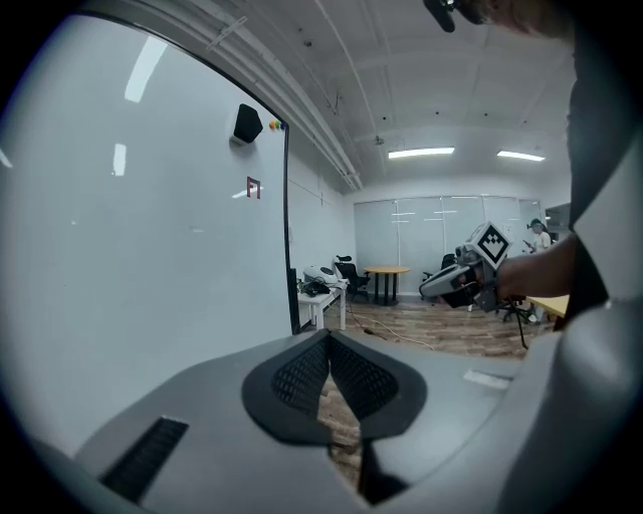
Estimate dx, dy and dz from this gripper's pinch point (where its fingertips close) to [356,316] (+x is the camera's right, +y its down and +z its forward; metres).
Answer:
(0.572, 1.029, 2.476)

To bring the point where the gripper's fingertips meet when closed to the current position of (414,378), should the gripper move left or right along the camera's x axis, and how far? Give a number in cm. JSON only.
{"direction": "right", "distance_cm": 3.2}

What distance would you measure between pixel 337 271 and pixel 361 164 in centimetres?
267.6

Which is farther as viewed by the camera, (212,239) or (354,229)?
(354,229)

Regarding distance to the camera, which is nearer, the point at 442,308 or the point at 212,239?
the point at 212,239

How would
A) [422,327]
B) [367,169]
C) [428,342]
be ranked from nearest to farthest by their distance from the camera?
[428,342], [422,327], [367,169]

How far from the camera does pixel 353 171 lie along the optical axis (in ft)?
9.198

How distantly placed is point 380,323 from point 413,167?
3673mm

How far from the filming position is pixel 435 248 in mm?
3148

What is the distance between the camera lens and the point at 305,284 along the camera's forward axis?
5.270 ft

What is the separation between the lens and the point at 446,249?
3046 mm

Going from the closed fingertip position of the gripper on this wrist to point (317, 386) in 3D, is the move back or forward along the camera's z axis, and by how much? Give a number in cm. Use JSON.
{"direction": "back", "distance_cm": 2.6}

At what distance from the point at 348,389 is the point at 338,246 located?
345.3cm

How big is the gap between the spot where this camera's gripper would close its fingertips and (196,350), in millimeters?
322

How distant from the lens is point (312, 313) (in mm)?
2396

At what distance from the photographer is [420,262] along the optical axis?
3319 millimetres

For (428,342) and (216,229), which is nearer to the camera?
(216,229)

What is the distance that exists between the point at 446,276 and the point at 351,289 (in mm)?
3357

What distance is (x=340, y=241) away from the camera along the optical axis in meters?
3.610

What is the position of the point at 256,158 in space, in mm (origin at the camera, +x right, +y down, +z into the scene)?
(-197, -291, 379)

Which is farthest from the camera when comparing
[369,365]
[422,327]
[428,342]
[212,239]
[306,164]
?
[306,164]

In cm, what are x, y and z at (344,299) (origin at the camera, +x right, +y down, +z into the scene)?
(28.6, 60.9, 208.3)

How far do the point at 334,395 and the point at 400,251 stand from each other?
330.5cm

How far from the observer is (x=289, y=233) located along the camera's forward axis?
6.598ft

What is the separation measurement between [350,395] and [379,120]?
374.5 cm

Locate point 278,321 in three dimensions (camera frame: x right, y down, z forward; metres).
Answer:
(-0.149, 0.217, 0.470)

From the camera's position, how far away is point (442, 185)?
2.924 metres
